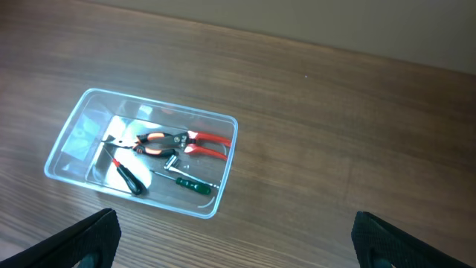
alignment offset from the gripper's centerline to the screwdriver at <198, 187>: Left 0.08 metres; down 0.23 metres.
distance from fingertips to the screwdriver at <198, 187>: 0.40 metres.
